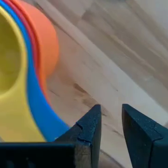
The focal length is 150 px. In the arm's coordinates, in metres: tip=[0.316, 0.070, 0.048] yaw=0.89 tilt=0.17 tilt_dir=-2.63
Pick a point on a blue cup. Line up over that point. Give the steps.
Blue cup: pixel (37, 88)
Spot straight below the gripper: (117, 86)
Error right in the picture ≈ -0.052 m
Error up in the picture ≈ 0.016 m
Picture right, in the arm's axes = (cos(yaw), sin(yaw)) = (cos(0.89), sin(0.89)) = (0.629, 0.777)
Picture up, in the arm's axes = (-sin(yaw), cos(yaw)) = (-0.777, 0.629)
Move = error right * picture right + error up * picture up = -0.052 * (0.629, 0.777) + 0.016 * (-0.777, 0.629) = (-0.045, -0.030) m
Target = tip + move = (0.316, 0.070) + (-0.045, -0.030) = (0.271, 0.040) m
Distance to move = sqrt((-0.045)^2 + (-0.030)^2) = 0.054 m
Lined up already (within 0.02 m)? 0.054 >= 0.02, so no
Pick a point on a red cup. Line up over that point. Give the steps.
Red cup: pixel (32, 28)
Spot straight below the gripper: (117, 86)
Error right in the picture ≈ -0.055 m
Error up in the picture ≈ 0.056 m
Picture right, in the arm's axes = (cos(yaw), sin(yaw)) = (cos(0.89), sin(0.89)) = (0.629, 0.777)
Picture up, in the arm's axes = (-sin(yaw), cos(yaw)) = (-0.777, 0.629)
Move = error right * picture right + error up * picture up = -0.055 * (0.629, 0.777) + 0.056 * (-0.777, 0.629) = (-0.078, -0.008) m
Target = tip + move = (0.316, 0.070) + (-0.078, -0.008) = (0.238, 0.062) m
Distance to move = sqrt((-0.078)^2 + (-0.008)^2) = 0.078 m
Lined up already (within 0.02 m)? 0.078 >= 0.02, so no
